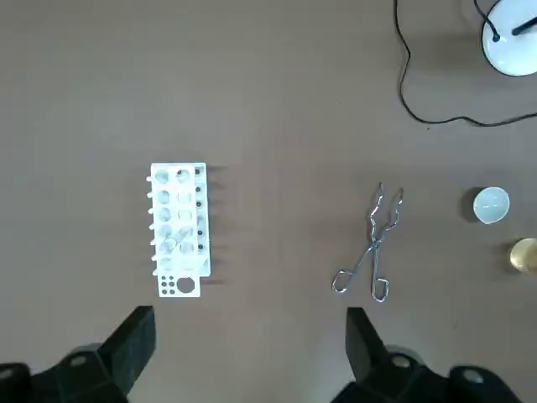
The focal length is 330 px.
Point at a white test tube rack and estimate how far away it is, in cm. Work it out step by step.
Position in the image: (177, 230)
Opposite edges: (176, 163), (182, 296)
Size in pixels = sqrt((182 - 176)^2 + (296 - 163)^2) = 133 px
Physical size: about 22.5 cm
Depth = focal length * physical size / size in pixels = 330 * 22.5 / 133 = 55.8 cm
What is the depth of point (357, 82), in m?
0.579
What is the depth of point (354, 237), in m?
0.628
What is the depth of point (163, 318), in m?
0.664
